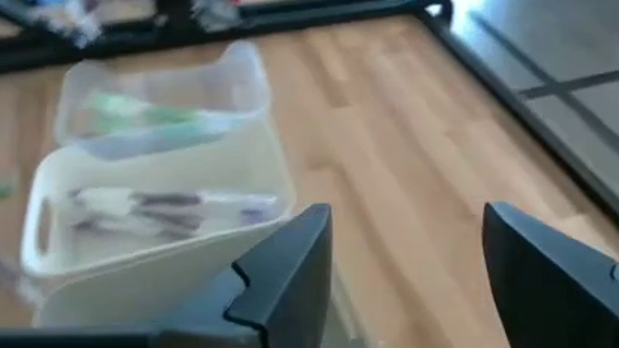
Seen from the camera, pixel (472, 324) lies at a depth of 40.1cm.
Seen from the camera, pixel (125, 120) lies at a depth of 52.5cm.
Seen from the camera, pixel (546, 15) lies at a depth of 250.9cm.
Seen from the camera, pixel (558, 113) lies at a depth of 191.8cm.
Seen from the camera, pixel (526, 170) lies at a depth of 52.3cm.
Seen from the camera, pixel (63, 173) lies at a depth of 45.0cm.
